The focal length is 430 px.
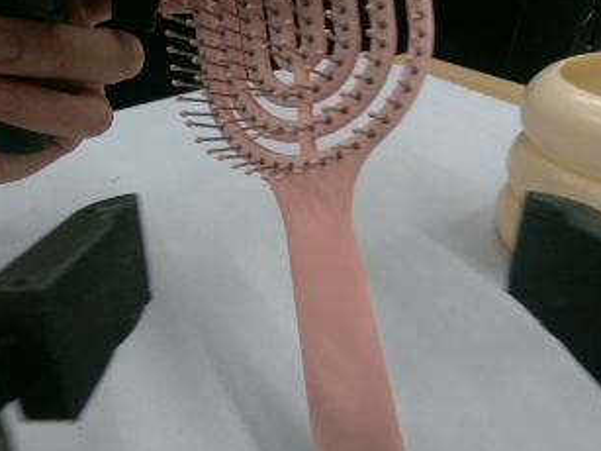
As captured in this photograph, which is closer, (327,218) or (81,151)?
(327,218)

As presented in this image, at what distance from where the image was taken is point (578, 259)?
0.086 metres

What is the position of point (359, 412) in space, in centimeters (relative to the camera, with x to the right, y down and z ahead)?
(1.8, 5.6, 12.9)

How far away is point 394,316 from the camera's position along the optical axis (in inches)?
8.74

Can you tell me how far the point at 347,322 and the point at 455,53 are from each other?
1.317 m

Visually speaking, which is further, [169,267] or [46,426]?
[169,267]

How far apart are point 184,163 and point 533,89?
0.263 meters

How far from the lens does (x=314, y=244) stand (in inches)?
5.15

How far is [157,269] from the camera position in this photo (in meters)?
0.261

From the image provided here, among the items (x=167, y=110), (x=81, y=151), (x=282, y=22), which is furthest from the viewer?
(x=167, y=110)

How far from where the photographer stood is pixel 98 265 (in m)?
0.073

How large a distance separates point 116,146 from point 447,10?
3.585ft

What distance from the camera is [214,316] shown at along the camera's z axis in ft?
0.751

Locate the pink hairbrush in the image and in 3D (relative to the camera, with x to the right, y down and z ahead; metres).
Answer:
[329, 283], at (0.009, 0.018, 0.130)

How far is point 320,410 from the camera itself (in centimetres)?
13.2

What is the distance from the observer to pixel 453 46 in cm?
123.4

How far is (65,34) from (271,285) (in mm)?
155

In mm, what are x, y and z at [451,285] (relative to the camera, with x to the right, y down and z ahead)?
(84, 33, 237)
